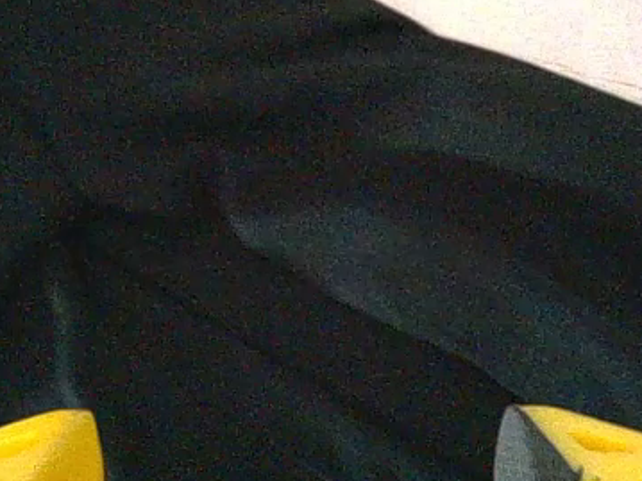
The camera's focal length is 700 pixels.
Find the depth of the spot at (149, 244). A rough figure will do. Tell me briefly.
Estimated at 0.26 metres.
How far away from the viewer does the spot at (161, 342) sit? A rough figure will do. Tell me briefly.
About 0.24 metres from the camera.
Which has the larger depth value, the spot at (428, 326) or the spot at (487, 24)? Tell me briefly.
the spot at (487, 24)
Compute the depth of the spot at (185, 40) in camera coordinates. A rough figure will do. Tell me briefly.
Estimated at 0.26 metres.
